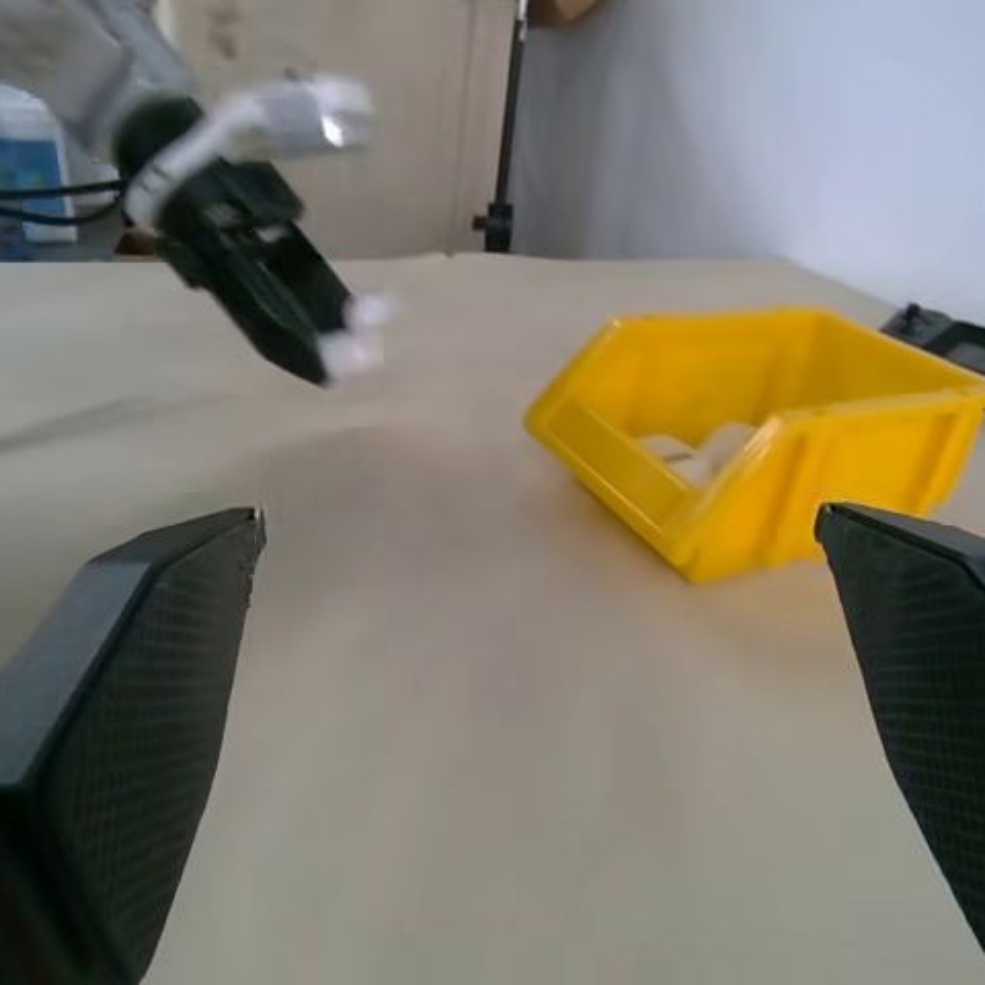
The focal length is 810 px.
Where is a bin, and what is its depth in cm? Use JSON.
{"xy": [864, 419], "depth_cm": 32.0}
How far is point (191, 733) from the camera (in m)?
0.077
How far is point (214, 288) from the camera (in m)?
0.337
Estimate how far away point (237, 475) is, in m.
0.385
